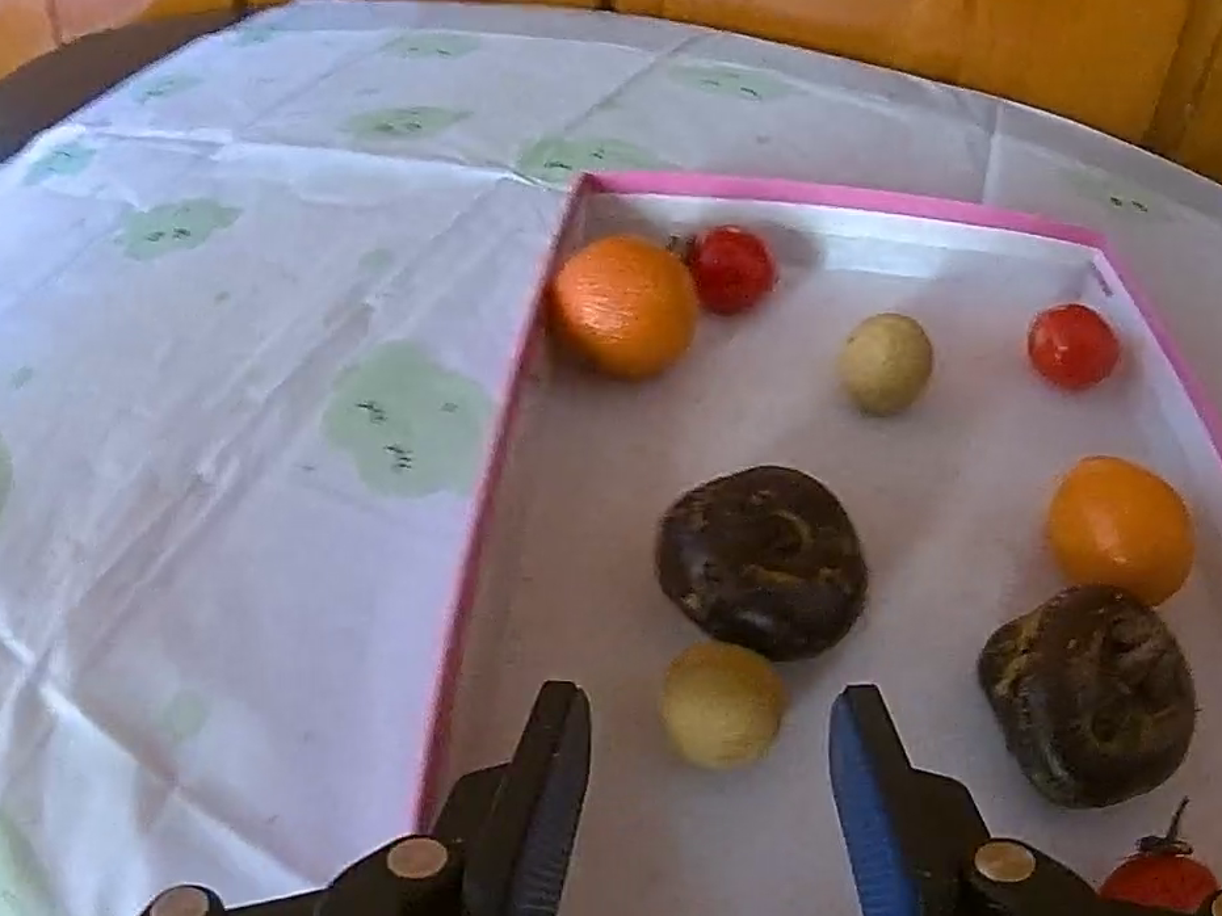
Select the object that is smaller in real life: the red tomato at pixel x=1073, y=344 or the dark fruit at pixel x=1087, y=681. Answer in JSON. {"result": "red tomato"}
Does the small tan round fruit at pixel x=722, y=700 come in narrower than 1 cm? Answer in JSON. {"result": false}
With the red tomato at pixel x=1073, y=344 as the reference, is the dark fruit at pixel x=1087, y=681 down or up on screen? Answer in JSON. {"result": "down"}
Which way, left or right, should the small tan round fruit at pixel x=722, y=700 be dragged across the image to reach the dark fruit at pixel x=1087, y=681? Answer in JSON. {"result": "right"}
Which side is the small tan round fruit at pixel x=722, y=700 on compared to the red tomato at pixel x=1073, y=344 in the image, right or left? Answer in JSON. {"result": "left"}
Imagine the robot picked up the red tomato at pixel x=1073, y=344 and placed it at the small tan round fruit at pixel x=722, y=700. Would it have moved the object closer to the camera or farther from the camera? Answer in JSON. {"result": "closer"}
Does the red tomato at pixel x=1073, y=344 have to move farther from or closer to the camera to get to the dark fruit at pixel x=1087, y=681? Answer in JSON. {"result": "closer"}
